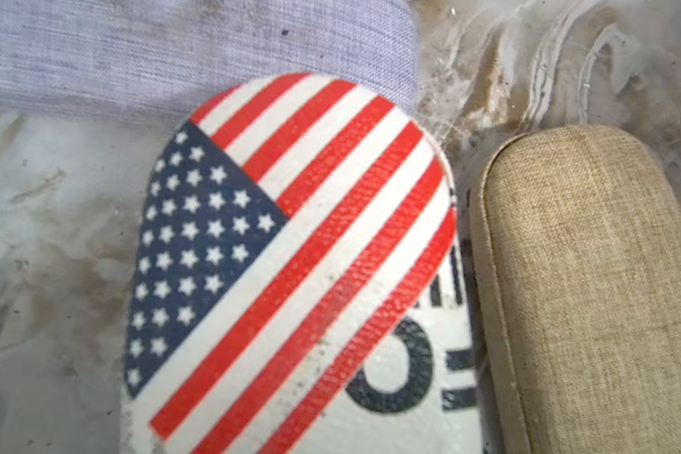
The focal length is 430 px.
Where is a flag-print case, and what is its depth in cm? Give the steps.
Pixel: (303, 423)
Edge pixels: (127, 333), (469, 328)
Size in the image = √((469 − 127)² + (333 − 328)²) = 342 px
Actual size ≈ 5.5 cm
Depth = focal length × actual size / size in the image = 430 × 5.5 / 342 = 6.9 cm
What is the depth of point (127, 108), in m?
0.12
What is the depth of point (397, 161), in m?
0.08
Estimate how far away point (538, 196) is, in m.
0.13
